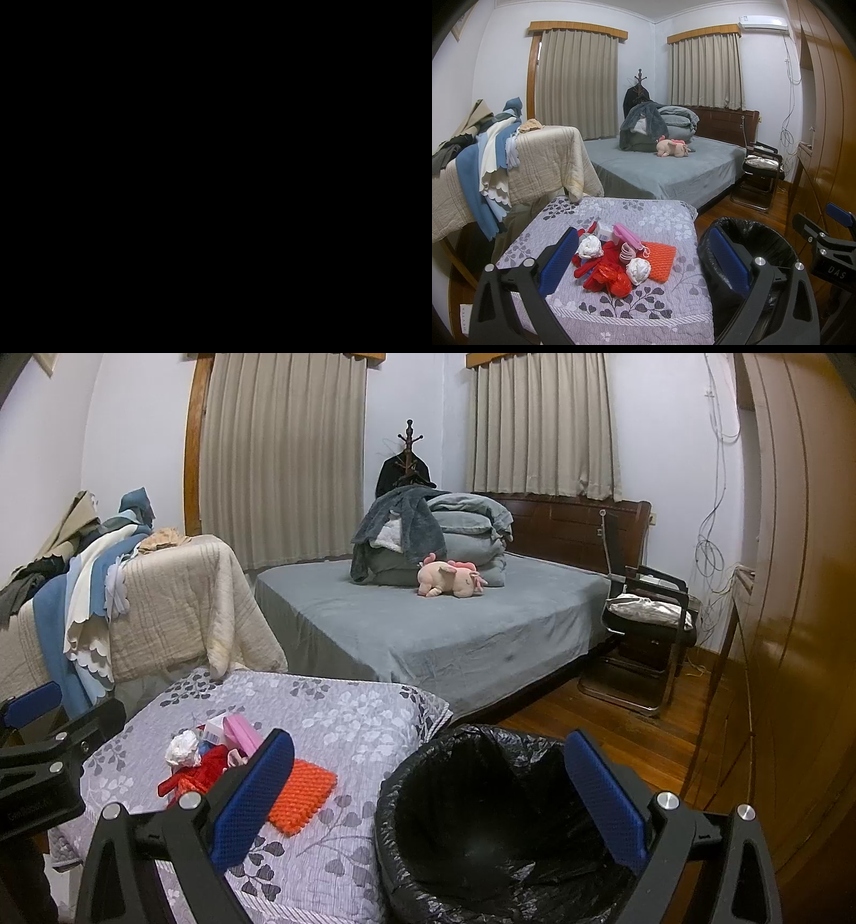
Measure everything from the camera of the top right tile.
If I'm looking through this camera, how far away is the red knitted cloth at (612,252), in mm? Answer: ~355 mm
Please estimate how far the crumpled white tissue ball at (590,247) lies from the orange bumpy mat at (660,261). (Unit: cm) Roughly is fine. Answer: ~17 cm
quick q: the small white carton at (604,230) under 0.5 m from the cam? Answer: yes
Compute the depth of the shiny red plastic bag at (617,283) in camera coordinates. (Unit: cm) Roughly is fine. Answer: ~28 cm
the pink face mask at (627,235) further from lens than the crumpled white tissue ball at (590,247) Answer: yes
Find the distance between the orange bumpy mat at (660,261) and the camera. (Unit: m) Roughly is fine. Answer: ~0.35 m
